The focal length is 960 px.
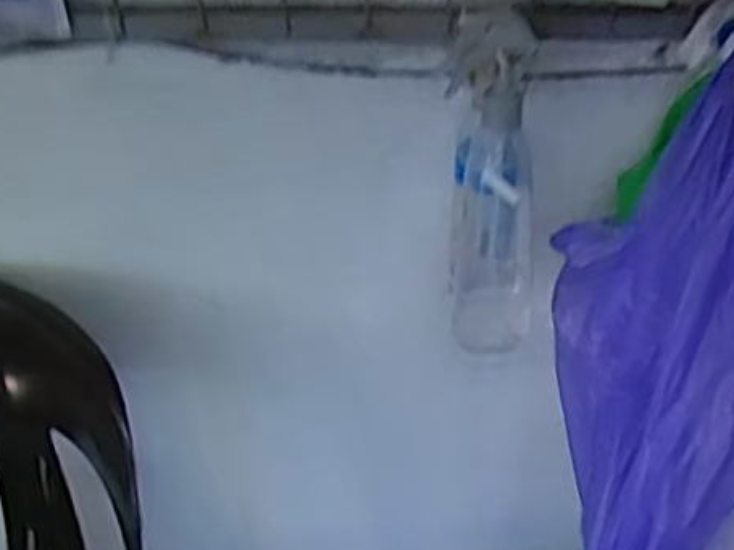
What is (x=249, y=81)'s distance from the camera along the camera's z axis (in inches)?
27.81

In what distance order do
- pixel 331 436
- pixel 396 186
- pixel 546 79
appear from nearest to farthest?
pixel 546 79 → pixel 396 186 → pixel 331 436

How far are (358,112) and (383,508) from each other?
46.1 centimetres

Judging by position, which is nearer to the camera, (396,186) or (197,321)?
(396,186)

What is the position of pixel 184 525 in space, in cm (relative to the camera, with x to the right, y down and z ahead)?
(-17.9, 24.9, 97.4)

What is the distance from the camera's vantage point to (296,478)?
965 mm

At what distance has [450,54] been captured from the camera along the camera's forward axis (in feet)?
2.225

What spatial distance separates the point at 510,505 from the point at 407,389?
20.8 cm

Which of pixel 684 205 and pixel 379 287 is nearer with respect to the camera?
pixel 684 205

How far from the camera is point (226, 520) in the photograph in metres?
0.978

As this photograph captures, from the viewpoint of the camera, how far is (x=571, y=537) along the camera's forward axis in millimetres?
1046

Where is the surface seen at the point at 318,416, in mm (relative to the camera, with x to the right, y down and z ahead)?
(-45, 136, 926)

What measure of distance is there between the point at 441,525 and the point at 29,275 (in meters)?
0.484

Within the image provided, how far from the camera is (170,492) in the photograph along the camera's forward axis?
0.952 meters

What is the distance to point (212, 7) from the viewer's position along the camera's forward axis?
68.1 centimetres

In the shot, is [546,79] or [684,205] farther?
[546,79]

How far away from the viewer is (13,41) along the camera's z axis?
70.3 centimetres

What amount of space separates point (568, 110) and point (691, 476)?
284 millimetres

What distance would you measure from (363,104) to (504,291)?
17.2 cm

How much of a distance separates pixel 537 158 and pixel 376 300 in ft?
0.634

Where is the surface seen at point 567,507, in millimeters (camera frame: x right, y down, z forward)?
(220, 256, 1031)

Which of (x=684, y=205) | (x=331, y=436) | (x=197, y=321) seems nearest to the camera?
(x=684, y=205)

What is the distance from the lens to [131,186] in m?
0.770
